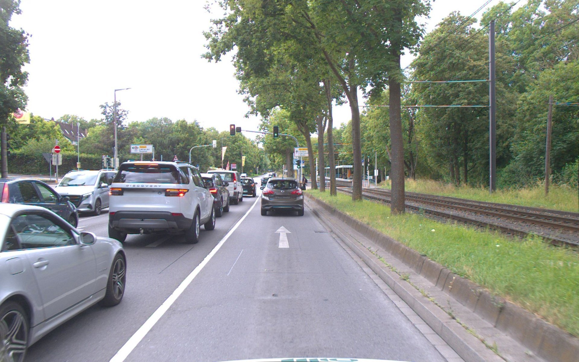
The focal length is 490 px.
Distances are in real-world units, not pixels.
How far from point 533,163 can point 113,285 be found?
3091 cm

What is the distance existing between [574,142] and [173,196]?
27.3 m

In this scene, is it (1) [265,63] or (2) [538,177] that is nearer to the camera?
(1) [265,63]

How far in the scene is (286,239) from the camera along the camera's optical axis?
12.3m

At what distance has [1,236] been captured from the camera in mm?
3623

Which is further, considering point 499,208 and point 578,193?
point 499,208

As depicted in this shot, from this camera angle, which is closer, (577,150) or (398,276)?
(398,276)

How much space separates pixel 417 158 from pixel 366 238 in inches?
2072

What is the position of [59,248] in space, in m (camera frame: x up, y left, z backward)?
(-0.65, 2.26, -4.68)

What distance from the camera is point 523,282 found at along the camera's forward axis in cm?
474

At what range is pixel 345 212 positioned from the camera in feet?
53.6

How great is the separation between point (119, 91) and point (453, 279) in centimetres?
5738

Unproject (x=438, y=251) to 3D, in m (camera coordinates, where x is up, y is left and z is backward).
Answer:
(-1.01, -2.09, -7.09)

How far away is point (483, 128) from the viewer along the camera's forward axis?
122ft

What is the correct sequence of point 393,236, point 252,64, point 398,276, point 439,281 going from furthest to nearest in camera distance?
1. point 252,64
2. point 393,236
3. point 398,276
4. point 439,281

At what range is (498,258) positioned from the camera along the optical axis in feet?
18.3

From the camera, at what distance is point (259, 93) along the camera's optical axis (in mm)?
24879

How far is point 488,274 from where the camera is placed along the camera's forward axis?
17.1 feet

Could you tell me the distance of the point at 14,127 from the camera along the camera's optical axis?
19.8m

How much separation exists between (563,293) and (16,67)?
2163cm

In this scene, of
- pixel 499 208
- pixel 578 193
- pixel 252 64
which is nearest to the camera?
pixel 252 64

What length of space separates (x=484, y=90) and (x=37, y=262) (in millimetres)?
37062

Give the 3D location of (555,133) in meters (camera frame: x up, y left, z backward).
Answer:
(2.48, -15.35, -28.67)
